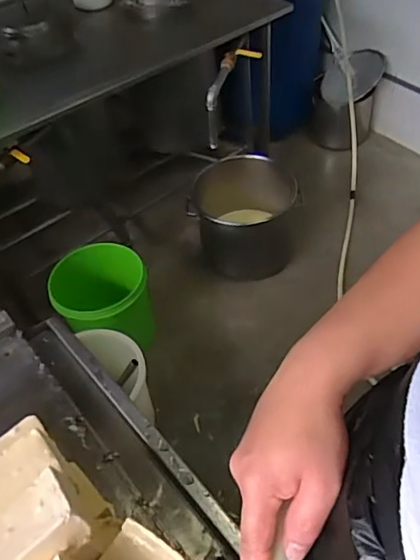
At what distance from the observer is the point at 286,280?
183.8 centimetres

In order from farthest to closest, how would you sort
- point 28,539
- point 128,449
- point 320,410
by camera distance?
point 128,449 > point 28,539 > point 320,410

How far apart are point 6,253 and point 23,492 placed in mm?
1467

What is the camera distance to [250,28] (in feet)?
5.10

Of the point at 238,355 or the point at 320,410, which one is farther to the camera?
the point at 238,355

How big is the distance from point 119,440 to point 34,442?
7.45 inches

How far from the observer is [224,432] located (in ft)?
5.05

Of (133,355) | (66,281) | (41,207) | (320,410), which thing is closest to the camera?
(320,410)

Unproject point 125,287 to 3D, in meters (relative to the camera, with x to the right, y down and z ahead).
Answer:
(-0.277, 0.024, 1.706)

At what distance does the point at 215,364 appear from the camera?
66.02 inches

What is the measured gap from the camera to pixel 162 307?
5.763ft

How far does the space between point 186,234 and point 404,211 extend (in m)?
0.91

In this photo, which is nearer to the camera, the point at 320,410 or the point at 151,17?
the point at 320,410

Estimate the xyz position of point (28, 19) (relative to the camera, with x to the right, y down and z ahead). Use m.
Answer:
(-0.596, -0.860, 1.708)

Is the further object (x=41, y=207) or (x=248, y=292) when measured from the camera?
(x=41, y=207)

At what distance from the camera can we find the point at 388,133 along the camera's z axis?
2.29 meters

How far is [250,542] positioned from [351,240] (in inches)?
67.41

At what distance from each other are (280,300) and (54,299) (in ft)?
2.46

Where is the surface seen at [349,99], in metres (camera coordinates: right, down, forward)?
(0.599, -0.778, 2.162)

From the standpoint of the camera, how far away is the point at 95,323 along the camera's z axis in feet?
5.04

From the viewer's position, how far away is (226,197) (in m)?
1.98

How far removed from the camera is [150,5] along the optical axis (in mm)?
1656

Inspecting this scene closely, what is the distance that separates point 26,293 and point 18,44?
2.833ft
